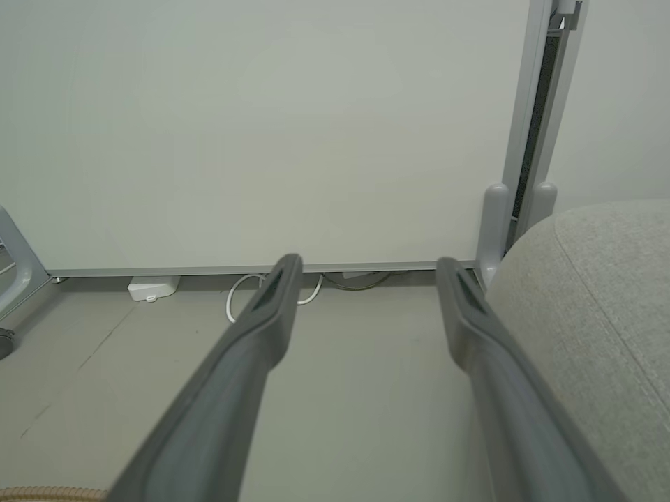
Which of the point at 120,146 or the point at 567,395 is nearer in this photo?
the point at 567,395

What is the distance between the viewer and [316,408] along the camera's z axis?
53.0 centimetres

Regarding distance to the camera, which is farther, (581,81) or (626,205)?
(581,81)

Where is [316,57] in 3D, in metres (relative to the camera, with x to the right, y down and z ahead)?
(-0.027, -0.275, 0.484)

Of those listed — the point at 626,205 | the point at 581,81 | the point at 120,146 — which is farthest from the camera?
the point at 120,146

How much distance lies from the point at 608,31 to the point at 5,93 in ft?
2.989

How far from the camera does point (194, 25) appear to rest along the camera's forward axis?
1.582ft

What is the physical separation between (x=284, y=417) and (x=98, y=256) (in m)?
0.531

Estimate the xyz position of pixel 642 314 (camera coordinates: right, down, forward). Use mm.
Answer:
(177, 37, 176)

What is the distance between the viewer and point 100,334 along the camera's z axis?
0.721m

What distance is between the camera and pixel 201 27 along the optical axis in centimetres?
48.3

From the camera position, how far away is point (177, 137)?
580 mm

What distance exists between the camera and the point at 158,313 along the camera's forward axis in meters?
0.753

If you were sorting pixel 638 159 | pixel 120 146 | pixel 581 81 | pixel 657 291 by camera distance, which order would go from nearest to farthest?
1. pixel 657 291
2. pixel 581 81
3. pixel 638 159
4. pixel 120 146

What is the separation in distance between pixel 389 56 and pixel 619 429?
1.601 feet

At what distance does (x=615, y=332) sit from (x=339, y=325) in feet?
1.698

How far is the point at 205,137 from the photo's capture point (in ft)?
1.882

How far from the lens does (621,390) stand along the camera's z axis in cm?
15.9

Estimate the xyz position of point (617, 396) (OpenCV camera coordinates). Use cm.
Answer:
(14.7, 7.6, 16.0)

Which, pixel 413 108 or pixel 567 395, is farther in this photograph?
pixel 413 108

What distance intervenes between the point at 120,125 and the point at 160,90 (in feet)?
0.326

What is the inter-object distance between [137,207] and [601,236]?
719mm

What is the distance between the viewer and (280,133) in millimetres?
554
